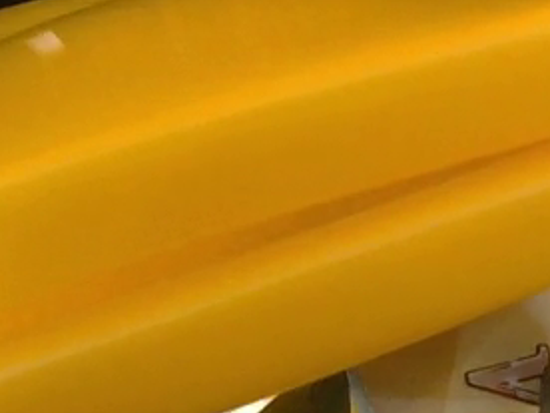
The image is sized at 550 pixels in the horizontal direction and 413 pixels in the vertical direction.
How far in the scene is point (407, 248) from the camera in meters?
0.067

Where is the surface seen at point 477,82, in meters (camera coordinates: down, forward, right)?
(-0.010, 0.069, 0.016)

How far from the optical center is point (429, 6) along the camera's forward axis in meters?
0.081

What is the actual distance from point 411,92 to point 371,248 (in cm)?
1.3

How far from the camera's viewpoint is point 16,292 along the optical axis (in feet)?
0.222

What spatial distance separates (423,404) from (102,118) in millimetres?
85

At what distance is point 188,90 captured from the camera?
7.3cm

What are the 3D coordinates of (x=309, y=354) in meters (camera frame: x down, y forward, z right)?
(0.012, 0.069, 0.003)

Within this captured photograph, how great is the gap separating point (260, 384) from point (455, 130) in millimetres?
26

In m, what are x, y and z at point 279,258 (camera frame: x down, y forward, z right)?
(0.004, 0.068, 0.001)

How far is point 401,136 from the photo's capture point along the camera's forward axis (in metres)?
0.070

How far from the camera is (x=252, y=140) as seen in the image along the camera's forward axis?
68mm

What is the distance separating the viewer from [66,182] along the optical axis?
0.067 m

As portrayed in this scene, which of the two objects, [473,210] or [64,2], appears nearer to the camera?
[473,210]

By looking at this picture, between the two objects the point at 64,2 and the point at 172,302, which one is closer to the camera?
the point at 172,302

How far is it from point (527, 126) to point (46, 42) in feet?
0.223

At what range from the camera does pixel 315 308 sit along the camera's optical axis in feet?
0.221

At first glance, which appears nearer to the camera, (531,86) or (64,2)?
(531,86)

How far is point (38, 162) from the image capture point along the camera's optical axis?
0.067 metres
